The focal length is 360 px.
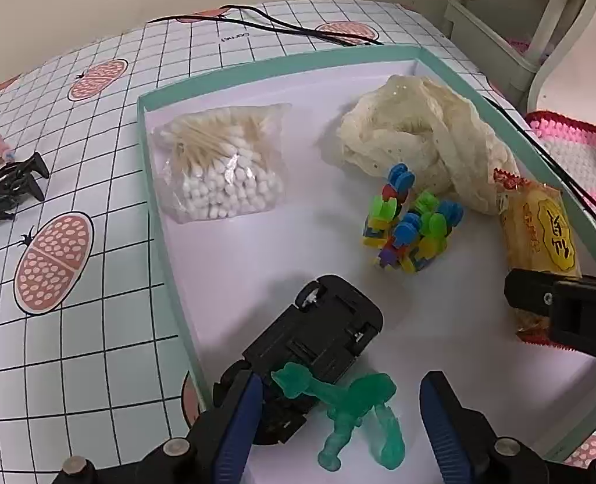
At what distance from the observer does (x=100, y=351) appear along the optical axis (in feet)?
0.510

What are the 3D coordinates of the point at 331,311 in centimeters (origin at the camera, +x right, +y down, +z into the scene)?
(1.3, 2.7, 13.7)

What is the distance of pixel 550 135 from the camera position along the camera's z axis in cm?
26.2

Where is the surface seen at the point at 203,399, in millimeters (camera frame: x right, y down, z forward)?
(-36, 56, 118)

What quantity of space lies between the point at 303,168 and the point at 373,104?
0.071m

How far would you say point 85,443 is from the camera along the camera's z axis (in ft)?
0.427

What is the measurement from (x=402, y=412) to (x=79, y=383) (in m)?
0.159

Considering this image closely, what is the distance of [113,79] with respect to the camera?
29.1 centimetres

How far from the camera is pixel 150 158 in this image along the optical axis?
18.9 centimetres

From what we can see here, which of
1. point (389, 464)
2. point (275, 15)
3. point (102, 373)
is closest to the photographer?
point (389, 464)

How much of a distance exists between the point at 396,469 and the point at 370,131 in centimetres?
18.8

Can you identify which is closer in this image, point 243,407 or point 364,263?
point 243,407

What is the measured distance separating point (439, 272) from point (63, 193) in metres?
0.250

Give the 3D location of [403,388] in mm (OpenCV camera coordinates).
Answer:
(47, 65, 145)

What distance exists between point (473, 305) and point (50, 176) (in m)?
0.299

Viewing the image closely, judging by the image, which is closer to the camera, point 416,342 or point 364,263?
point 416,342

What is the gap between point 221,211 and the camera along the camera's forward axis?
187 millimetres

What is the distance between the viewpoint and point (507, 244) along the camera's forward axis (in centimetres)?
17.0

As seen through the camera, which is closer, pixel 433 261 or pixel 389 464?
pixel 389 464

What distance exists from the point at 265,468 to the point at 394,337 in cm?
8.4

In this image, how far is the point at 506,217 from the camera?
17.3 cm

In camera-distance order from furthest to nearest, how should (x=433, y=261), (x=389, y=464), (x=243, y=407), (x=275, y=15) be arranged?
1. (x=275, y=15)
2. (x=433, y=261)
3. (x=389, y=464)
4. (x=243, y=407)

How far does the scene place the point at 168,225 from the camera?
190 millimetres
